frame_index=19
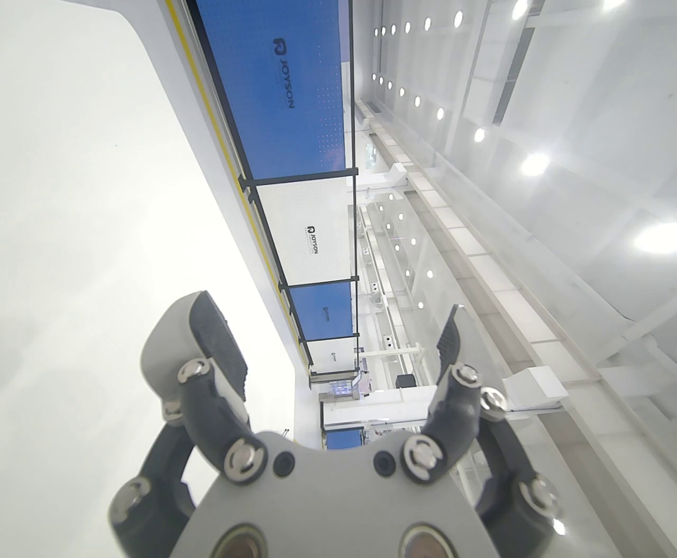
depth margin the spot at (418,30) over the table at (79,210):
5.03 metres
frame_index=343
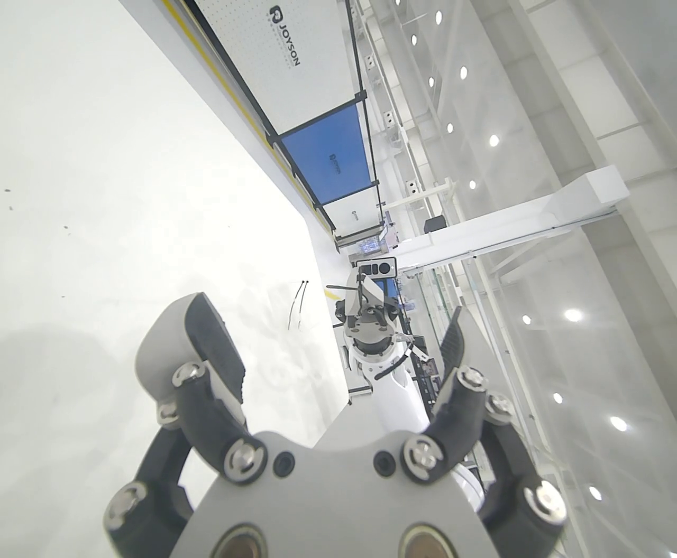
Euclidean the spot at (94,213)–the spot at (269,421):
0.29 metres
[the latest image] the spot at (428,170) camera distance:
5.30 metres
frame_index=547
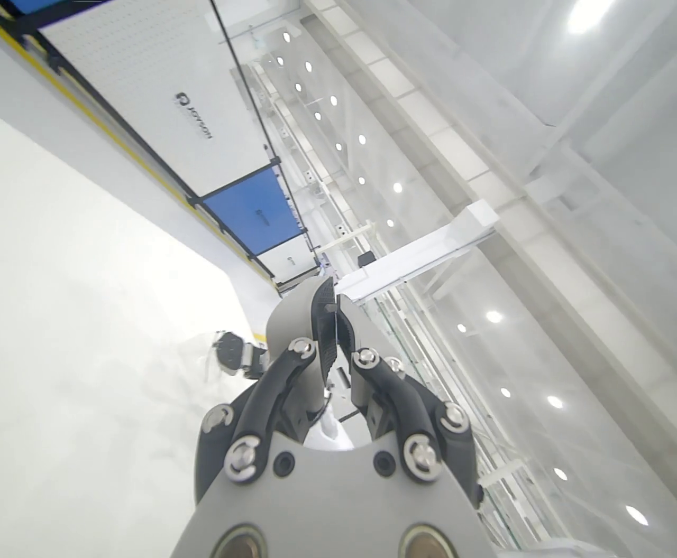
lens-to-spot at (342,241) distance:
5.53 metres
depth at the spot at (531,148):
2.53 metres
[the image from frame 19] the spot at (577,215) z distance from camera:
2.93 metres
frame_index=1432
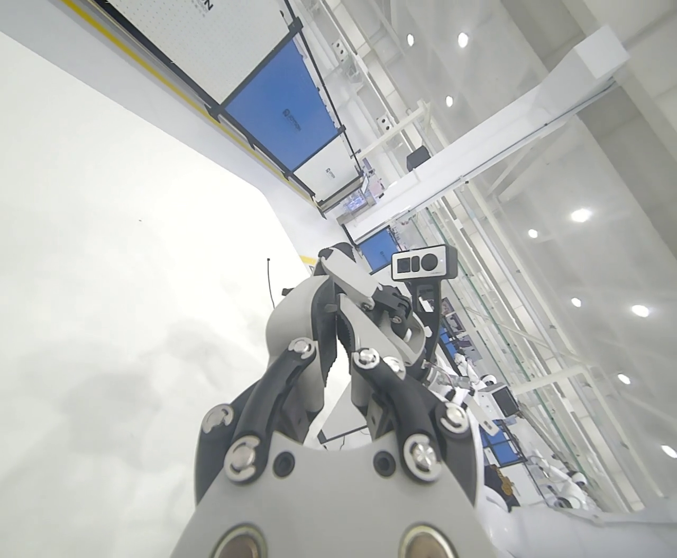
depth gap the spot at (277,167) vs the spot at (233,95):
1.04 metres
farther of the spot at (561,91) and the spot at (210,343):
the spot at (561,91)
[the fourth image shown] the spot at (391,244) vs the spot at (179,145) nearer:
the spot at (179,145)
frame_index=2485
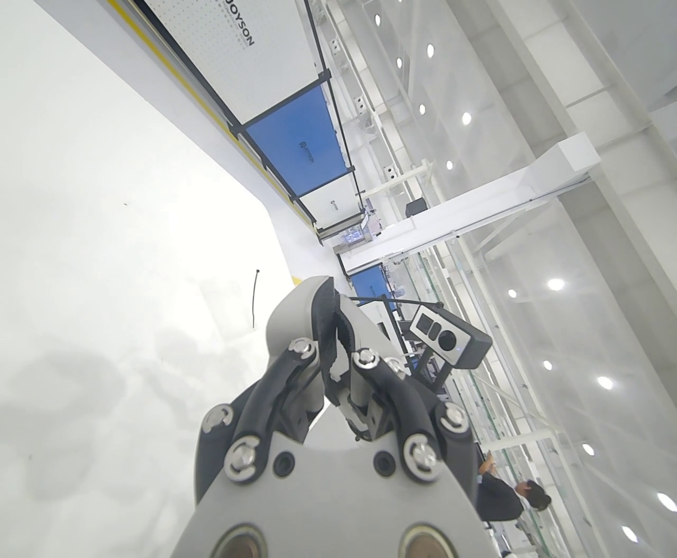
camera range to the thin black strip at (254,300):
0.45 metres
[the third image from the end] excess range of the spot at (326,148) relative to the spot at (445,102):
2.47 metres
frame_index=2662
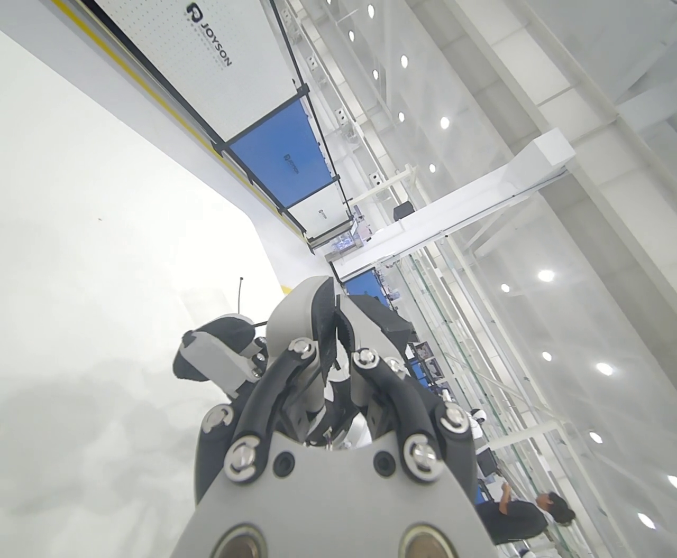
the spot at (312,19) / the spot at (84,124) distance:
7.06 metres
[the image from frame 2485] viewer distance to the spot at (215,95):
1.82 metres
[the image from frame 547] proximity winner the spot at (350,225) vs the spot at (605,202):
the spot at (605,202)
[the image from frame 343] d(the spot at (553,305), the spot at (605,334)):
0.78 metres
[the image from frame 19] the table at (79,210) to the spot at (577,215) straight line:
4.35 metres
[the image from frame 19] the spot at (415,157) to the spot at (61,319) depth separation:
5.77 metres
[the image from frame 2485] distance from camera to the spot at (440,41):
3.64 metres
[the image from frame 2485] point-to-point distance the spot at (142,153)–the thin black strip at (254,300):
0.26 metres
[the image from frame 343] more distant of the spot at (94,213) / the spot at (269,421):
the spot at (269,421)
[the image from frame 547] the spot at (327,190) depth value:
5.57 metres
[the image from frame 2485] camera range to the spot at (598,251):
2.62 metres
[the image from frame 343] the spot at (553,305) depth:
3.60 metres
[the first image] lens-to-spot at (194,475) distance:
0.31 metres
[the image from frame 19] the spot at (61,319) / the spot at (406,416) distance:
4.94 metres
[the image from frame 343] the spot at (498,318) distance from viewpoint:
4.69 metres
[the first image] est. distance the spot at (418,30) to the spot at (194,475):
8.15 metres
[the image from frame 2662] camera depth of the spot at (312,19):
4.80 metres
